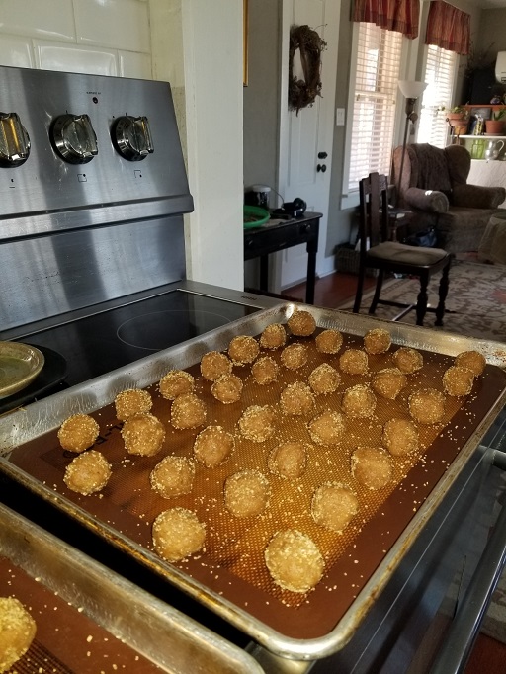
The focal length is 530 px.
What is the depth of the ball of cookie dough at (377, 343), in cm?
126.1
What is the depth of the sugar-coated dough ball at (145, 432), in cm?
89.1
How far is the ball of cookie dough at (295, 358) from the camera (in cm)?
120.6
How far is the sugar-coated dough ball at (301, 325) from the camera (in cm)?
133.8
